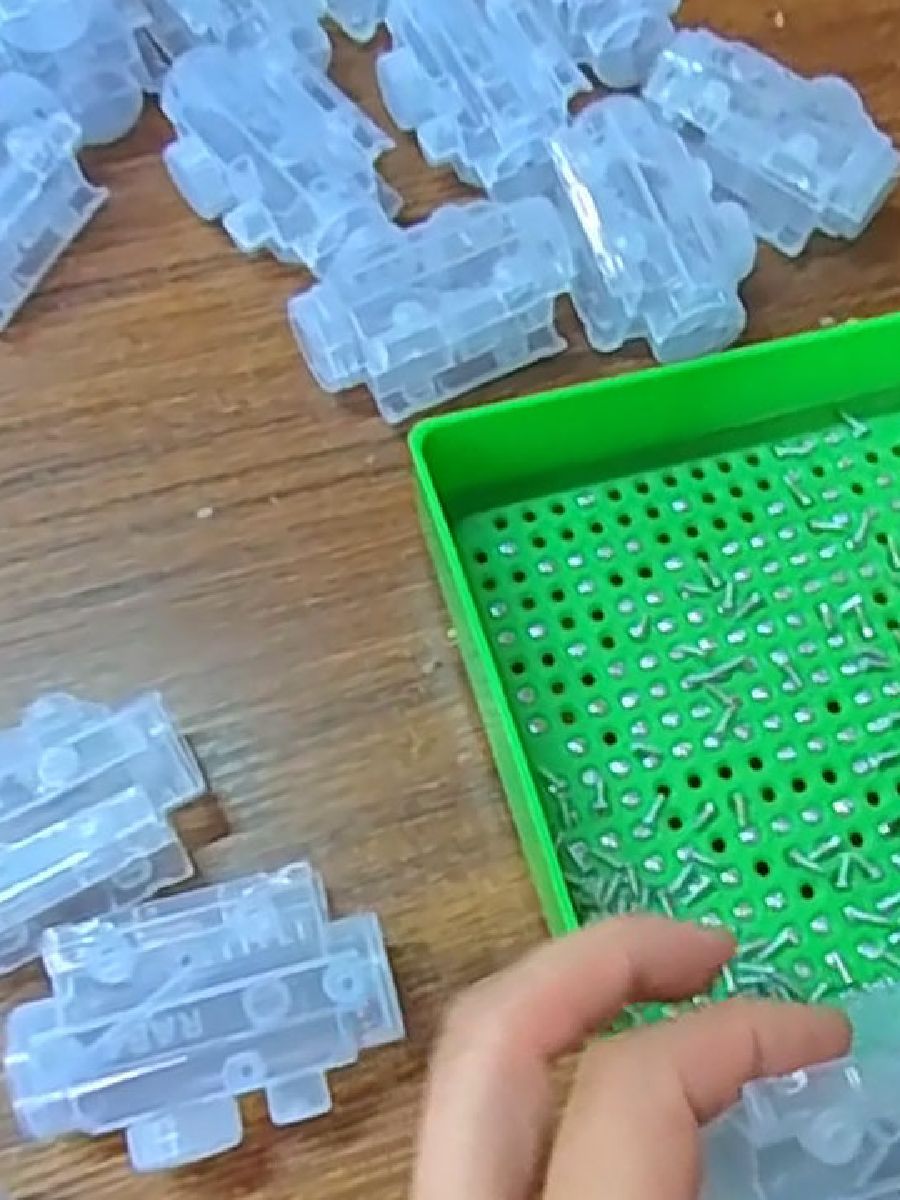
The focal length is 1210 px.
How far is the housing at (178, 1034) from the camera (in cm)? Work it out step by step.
Edge pixels: (5, 1077), (392, 973)
Actual size ~ 7.6 cm
Size in the image = sqrt((392 - 5)**2 + (1077 - 973)**2) = 401 px
Distance from the camera = focal length * actual size / size in the image = 1210 * 7.6 / 401 = 22.9 cm
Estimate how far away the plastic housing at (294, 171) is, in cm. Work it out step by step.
Edge pixels: (165, 150), (388, 148)
Actual size ~ 5.8 cm
Size in the image = sqrt((388 - 165)**2 + (150 - 148)**2) = 223 px
Distance from the camera = focal length * actual size / size in the image = 1210 * 5.8 / 223 = 31.5 cm
